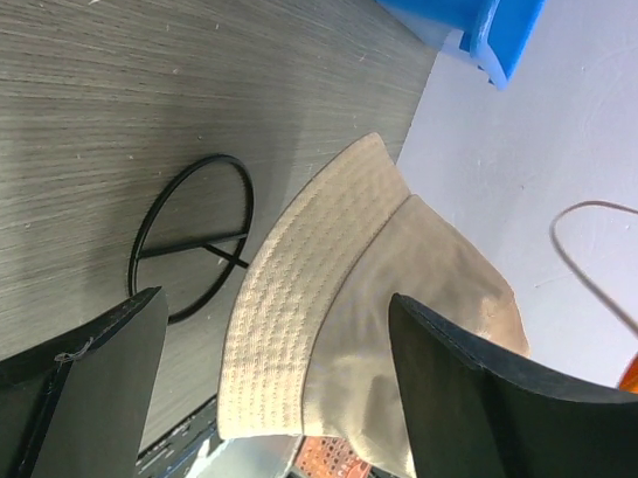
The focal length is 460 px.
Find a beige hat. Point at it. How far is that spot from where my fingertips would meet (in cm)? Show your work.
Where the fingertips would meet: at (276, 296), depth ~ 14.9 cm
Beige hat: at (356, 241), depth ~ 25.5 cm
Forward = object depth - fingertip depth = 25.5 - 14.9 = 10.6 cm
Right of the fingertips ~ 4.3 cm
Down from the fingertips ~ -1.9 cm
Distance = sqrt(forward**2 + right**2 + down**2) = sqrt(10.6**2 + 4.3**2 + (-1.9)**2) = 11.6 cm
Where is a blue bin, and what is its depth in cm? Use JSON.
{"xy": [473, 11], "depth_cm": 35.6}
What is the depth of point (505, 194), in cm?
79.6
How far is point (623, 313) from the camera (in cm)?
74.9
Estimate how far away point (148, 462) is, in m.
0.453
